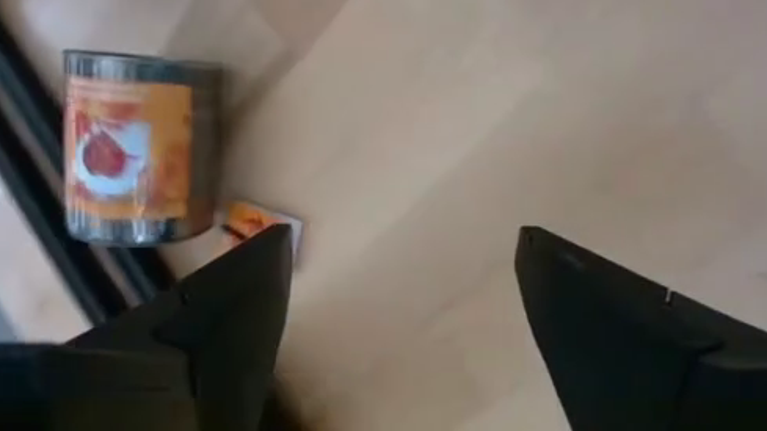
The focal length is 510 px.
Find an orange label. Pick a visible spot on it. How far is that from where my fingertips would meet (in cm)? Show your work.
Where the fingertips would meet: pixel (402, 247), depth ≈ 11.0 cm
Orange label: pixel (126, 116), depth ≈ 24.2 cm
Forward = object depth - fingertip depth = 24.2 - 11.0 = 13.2 cm
Right of the fingertips ≈ -12.0 cm
Down from the fingertips ≈ -3.9 cm
Distance = √(forward² + right² + down²) = √(13.2² + (-12.0)² + (-3.9)²) = 18.3 cm
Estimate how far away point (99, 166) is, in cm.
24.5
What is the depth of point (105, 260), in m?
0.36
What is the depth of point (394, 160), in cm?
24.8
